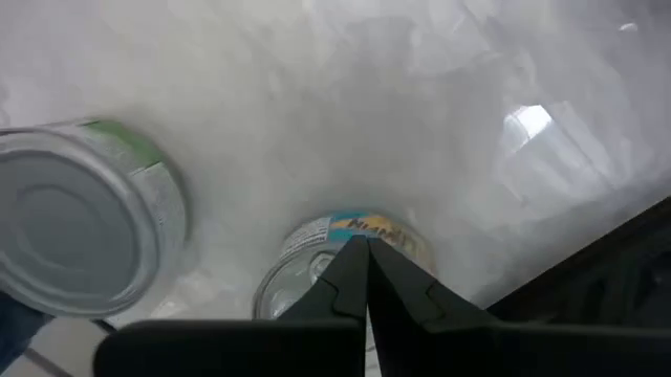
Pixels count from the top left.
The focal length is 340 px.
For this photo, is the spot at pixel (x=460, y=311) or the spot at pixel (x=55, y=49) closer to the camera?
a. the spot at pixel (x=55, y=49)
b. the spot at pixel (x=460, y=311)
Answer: b
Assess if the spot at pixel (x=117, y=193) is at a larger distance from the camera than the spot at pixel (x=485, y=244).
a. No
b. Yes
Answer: a
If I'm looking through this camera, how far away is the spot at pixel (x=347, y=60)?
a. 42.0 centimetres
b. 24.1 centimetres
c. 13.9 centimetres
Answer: c
